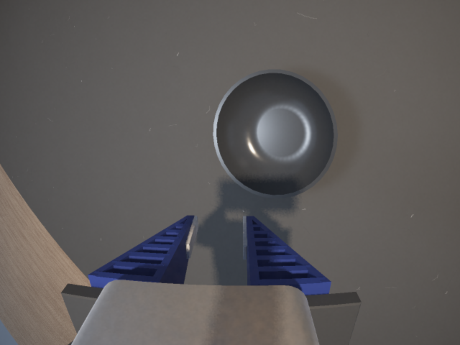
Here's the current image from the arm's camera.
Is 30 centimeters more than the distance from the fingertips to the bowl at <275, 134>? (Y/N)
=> Y
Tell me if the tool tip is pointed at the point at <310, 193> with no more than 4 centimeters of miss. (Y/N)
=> N
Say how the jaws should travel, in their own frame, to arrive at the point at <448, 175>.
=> right 18.5 centimeters, then up 0.1 centimeters, then forward 7.1 centimeters
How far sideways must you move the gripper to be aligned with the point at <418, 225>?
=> right 16.6 centimeters
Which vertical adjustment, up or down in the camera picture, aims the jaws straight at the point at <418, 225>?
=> down
